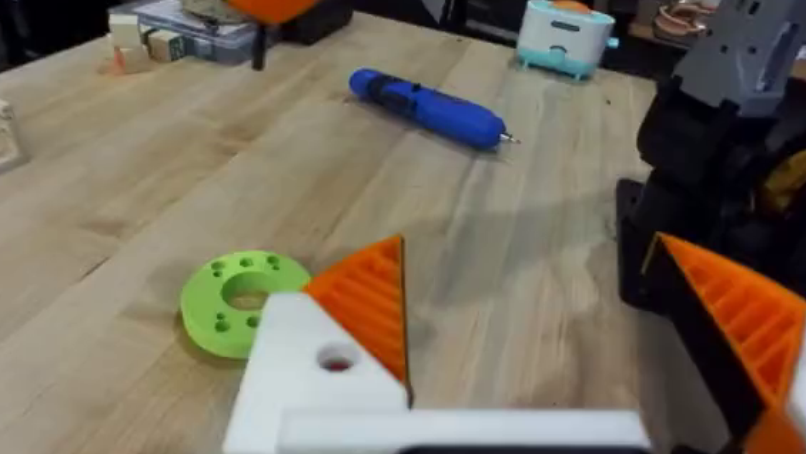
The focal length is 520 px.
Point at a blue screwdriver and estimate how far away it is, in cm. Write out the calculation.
Location: (425, 107)
Endpoints: (349, 76), (511, 141)
Apparent size = √((511 - 349)² + (141 - 76)²) = 175 px
Physical size ≈ 21.3 cm
Distance from the camera = focal length × physical size / apparent size = 520 × 21.3 / 175 = 63.3 cm
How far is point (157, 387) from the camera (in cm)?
30.8
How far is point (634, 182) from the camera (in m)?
0.567
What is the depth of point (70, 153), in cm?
48.6
